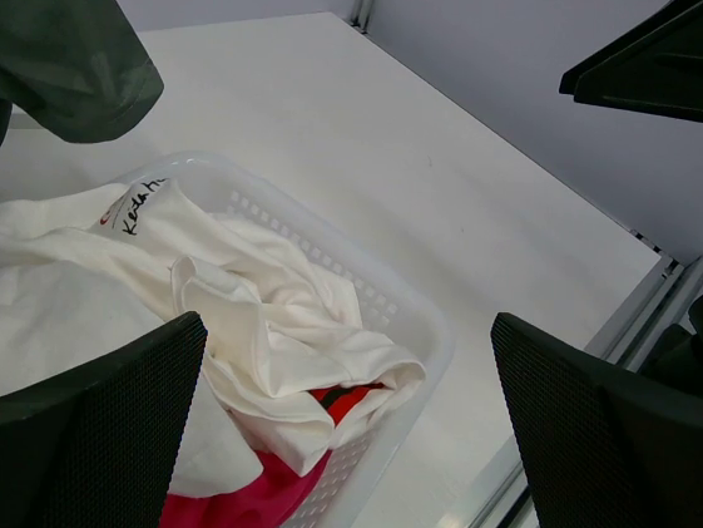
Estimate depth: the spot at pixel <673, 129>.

66.8cm

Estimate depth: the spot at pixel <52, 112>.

31.9cm

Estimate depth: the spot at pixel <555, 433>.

10.6cm

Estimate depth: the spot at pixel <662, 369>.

48.0cm

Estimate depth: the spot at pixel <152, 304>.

26.6cm

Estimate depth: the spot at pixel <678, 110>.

22.1cm

